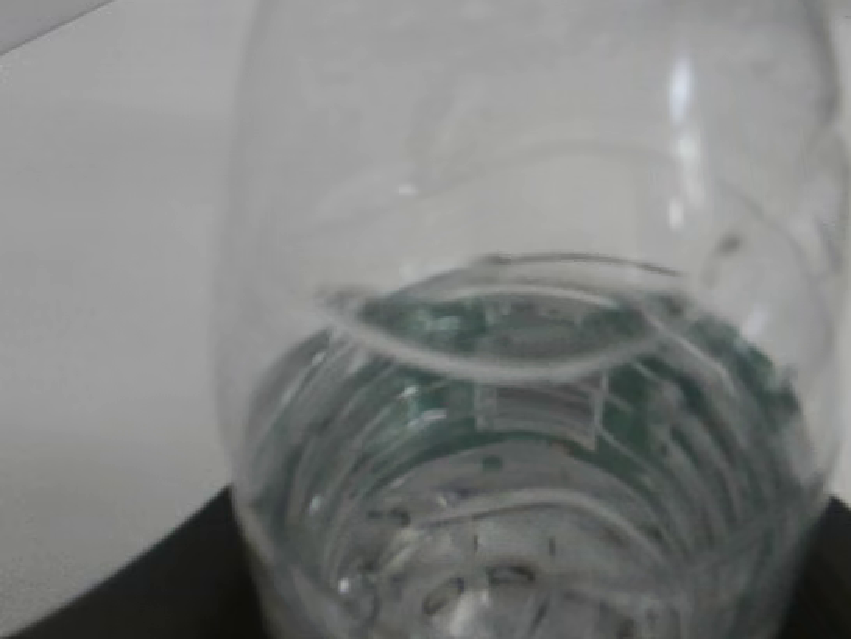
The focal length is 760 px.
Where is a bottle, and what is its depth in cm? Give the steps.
Pixel: (532, 268)
Edges: (220, 264), (843, 264)
Size in pixels = 843 - 220 = 623 px
True size ≈ 21.2 cm
Distance from the camera = focal length × true size / size in pixels = 760 × 21.2 / 623 = 25.9 cm
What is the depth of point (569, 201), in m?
0.29
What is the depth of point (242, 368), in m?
0.22
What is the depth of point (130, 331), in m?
0.23
